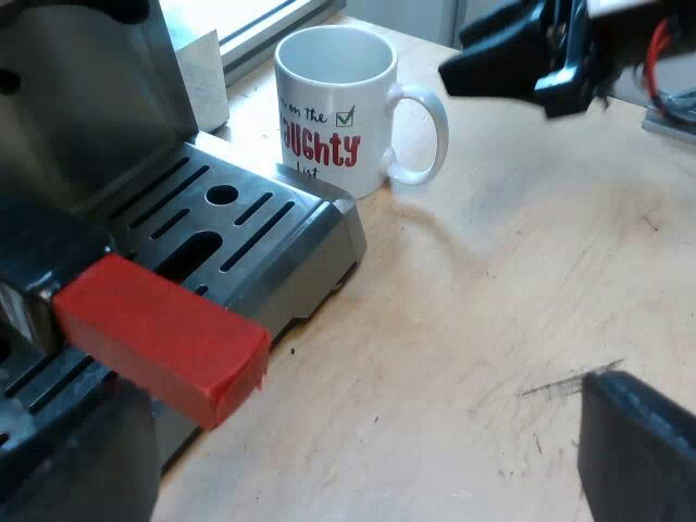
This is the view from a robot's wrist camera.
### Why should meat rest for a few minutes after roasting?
Resting helps the meat keep its juices when it is cut.

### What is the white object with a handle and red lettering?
A mug

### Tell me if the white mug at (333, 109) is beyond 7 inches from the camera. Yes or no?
yes

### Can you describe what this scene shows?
A mug with writing on it stands on a worn, light wooden surface beside a metal machine with a slotted tray. A red block-shaped piece sticks out over the tray on the left. Dark gripper fingers show at the bottom corners, and a black mechanical part with red wiring is at the upper right.

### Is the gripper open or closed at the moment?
The gripper is open, with its fingers spread wide apart.

